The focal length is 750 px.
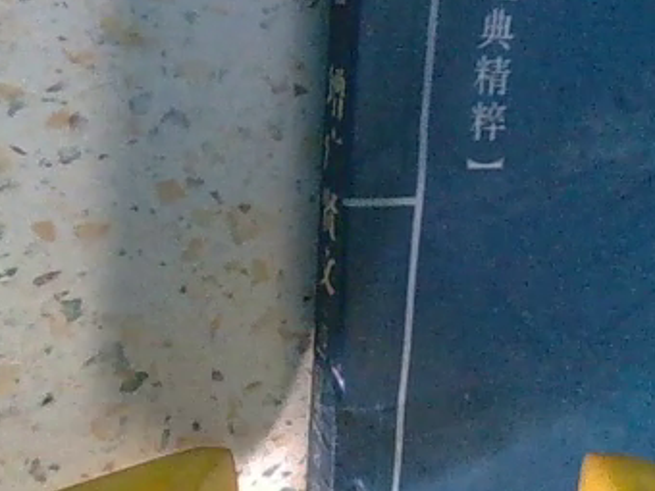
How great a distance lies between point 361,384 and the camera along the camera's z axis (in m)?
0.09

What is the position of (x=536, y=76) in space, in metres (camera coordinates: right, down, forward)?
(0.025, -0.020, 0.086)

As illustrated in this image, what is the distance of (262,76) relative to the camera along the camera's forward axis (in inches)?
3.35

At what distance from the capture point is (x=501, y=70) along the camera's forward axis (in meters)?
0.08

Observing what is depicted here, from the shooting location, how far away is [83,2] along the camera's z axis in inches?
3.01

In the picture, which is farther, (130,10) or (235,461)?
(235,461)

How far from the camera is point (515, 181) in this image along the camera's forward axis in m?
0.09

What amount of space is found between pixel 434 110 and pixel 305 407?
0.04 meters

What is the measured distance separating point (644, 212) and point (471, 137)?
3.0cm

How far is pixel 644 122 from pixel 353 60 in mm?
41

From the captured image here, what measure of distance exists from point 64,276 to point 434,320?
4.3 cm

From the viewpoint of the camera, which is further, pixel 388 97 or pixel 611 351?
pixel 611 351

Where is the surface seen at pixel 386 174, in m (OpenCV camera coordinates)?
(0.007, -0.008, 0.084)

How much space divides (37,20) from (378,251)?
43mm

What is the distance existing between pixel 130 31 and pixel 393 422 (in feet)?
0.18

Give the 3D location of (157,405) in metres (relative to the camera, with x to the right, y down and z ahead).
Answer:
(-0.020, 0.019, 0.093)

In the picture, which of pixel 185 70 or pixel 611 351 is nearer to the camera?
pixel 185 70

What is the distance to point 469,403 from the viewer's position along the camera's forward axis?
0.10 meters

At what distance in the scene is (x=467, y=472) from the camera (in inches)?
3.98

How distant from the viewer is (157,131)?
0.08m

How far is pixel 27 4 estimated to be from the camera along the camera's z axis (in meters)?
0.07
